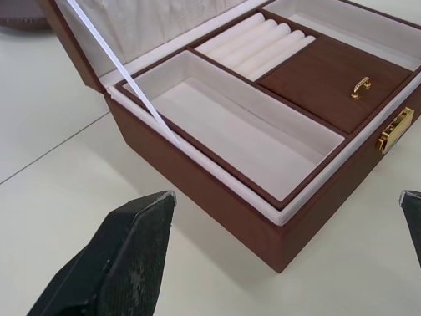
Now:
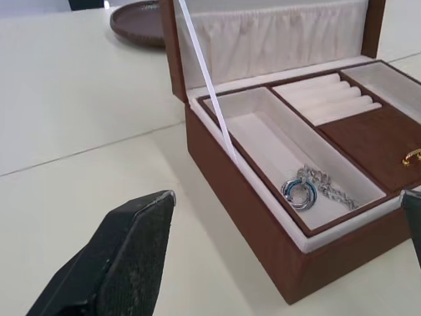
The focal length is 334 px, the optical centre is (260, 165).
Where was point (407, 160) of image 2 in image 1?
[355, 93]
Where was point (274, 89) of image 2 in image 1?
[197, 49]
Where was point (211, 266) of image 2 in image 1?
[190, 259]
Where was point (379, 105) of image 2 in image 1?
[313, 38]
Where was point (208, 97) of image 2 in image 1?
[125, 81]
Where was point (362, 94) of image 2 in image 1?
[291, 29]
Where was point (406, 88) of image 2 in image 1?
[334, 10]
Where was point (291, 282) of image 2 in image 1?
[275, 254]
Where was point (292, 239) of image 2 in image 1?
[265, 215]
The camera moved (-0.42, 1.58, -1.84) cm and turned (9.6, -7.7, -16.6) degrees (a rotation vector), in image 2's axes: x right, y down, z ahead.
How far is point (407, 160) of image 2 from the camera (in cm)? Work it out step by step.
Same point in image 1: (355, 93)
Lens distortion: small
Without the rotation = (355, 93) rotated by (-9.6, 7.7, 16.6) degrees = (413, 185)
Parallax in y = 185 - 160 = 25 px
Pixels from centre = 185 - 165 = 20 px
Depth = (focal length * move down - pixels from centre * move ahead) / parallax = (334 * 1.58 - 20 * (-1.84)) / 25 = (527.72 - (-36.8)) / 25 = 564.52 / 25 = 22.6 cm
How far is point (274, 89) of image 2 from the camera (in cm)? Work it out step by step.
Same point in image 1: (197, 49)
Lens distortion: small
Without the rotation = (197, 49) rotated by (-9.6, 7.7, 16.6) degrees = (270, 103)
Parallax in y = 103 - 89 = 14 px
Pixels from centre = 103 - 165 = -62 px
Depth = (focal length * move down - pixels from centre * move ahead) / parallax = (334 * 1.58 - (-62) * (-1.84)) / 14 = (527.72 - 114.08) / 14 = 413.64 / 14 = 29.5 cm
